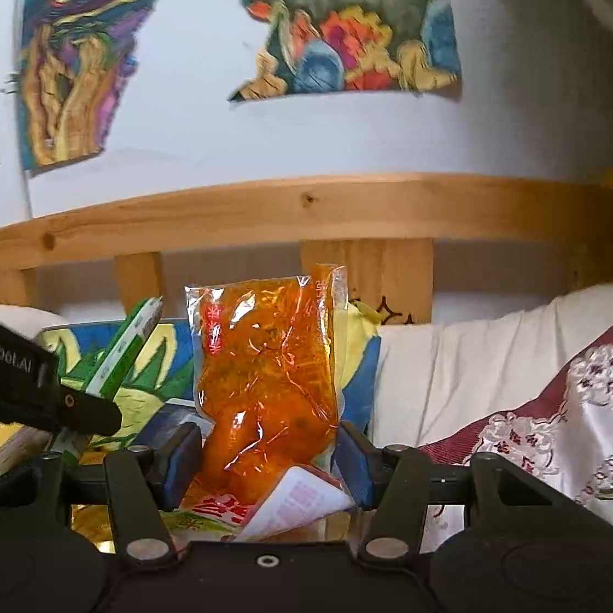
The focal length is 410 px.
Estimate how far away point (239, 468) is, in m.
0.131
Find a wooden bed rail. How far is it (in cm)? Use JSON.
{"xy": [380, 226], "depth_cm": 32.8}
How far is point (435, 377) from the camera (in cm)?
25.7
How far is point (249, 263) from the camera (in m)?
0.378
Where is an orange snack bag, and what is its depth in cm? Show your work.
Location: (264, 364)
Opposite edges: (196, 389), (333, 381)
Size in pixels = sqrt((333 - 196)^2 + (389 - 381)^2) = 137 px
True size: about 5.0 cm
Depth = focal length * true size / size in pixels = 410 * 5.0 / 137 = 15.0 cm
